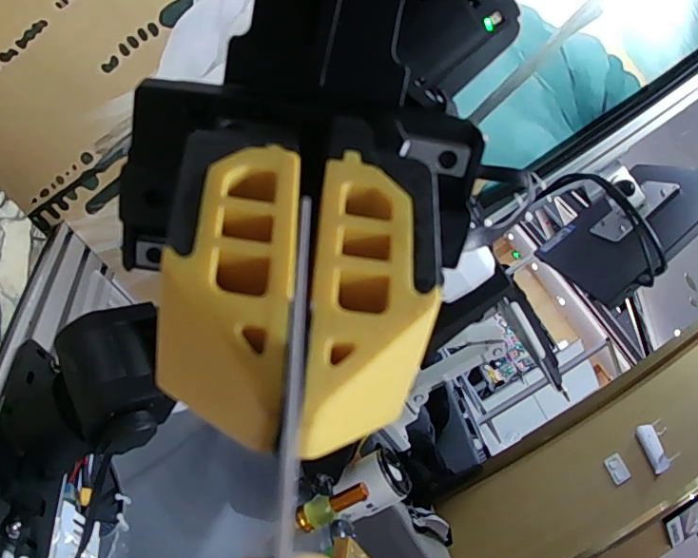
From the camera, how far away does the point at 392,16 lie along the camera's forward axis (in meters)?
0.166

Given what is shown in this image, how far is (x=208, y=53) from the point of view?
2.017ft

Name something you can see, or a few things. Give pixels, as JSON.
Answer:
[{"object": "card", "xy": [288, 505]}]

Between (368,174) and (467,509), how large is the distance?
337.3cm

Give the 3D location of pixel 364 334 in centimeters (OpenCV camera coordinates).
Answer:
(0.3, 1.0, 11.5)

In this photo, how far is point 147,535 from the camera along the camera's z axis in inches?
19.69

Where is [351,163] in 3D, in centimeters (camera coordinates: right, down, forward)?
(0.1, -2.6, 14.0)

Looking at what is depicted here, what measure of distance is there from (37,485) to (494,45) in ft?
1.307

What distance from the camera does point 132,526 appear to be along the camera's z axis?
49.0 centimetres

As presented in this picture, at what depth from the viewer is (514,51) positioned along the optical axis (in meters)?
0.666

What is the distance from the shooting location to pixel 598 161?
72.7 centimetres

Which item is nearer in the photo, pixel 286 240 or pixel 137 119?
pixel 286 240

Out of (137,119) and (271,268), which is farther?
(137,119)

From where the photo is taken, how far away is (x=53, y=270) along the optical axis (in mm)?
601

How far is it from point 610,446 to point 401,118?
10.711 ft

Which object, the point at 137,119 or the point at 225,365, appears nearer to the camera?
the point at 225,365

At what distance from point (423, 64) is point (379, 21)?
0.065 m

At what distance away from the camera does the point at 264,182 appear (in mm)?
134
